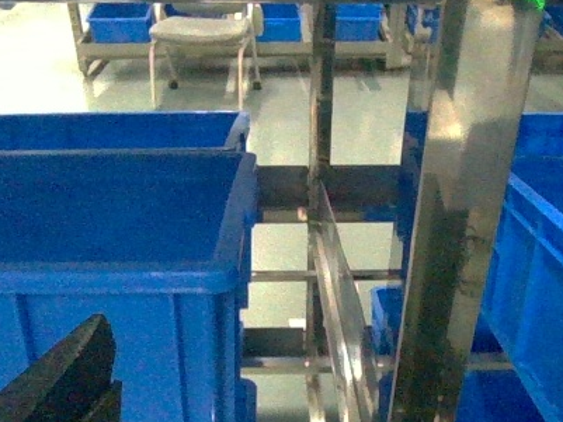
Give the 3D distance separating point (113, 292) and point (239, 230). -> 107 mm
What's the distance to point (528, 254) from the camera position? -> 491 mm
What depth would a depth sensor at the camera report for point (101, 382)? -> 95 mm
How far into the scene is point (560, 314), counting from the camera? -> 436 mm
